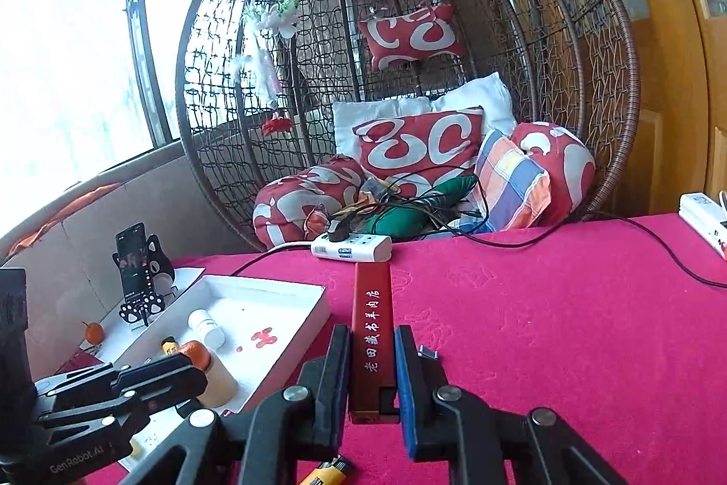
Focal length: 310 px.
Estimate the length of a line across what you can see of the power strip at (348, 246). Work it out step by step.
Actual size: about 13.3 cm
Opposite edges: (310, 246), (391, 248)
Size in pixels = sqrt((391 - 310)^2 + (248 - 246)^2) = 81 px
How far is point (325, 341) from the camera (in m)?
0.344
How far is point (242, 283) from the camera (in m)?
0.434
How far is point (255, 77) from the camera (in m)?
0.620
